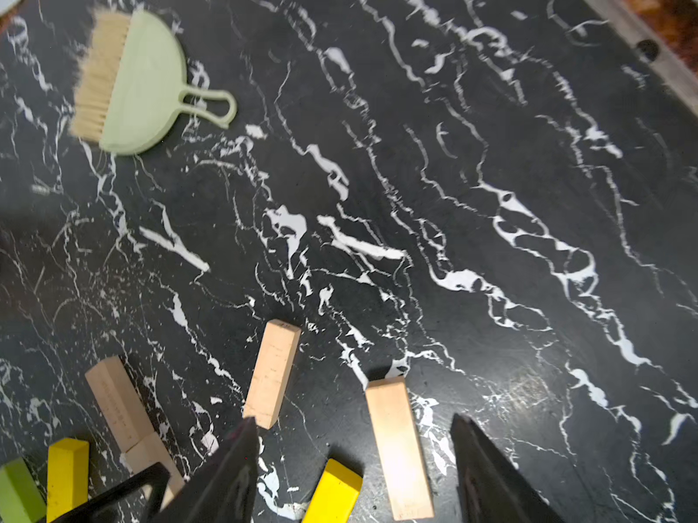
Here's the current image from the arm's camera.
camera range to point column 283, row 153 = 24.6 cm
real distance point column 491, row 369 to point column 82, row 389 = 37.4 cm
point column 143, row 227 depth value = 27.8 cm
distance camera to point column 82, row 389 = 29.2 cm
depth of point column 491, row 369 = 20.7 cm
distance from camera to point column 333, row 260 = 23.5 cm
point column 191, row 330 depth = 26.4 cm
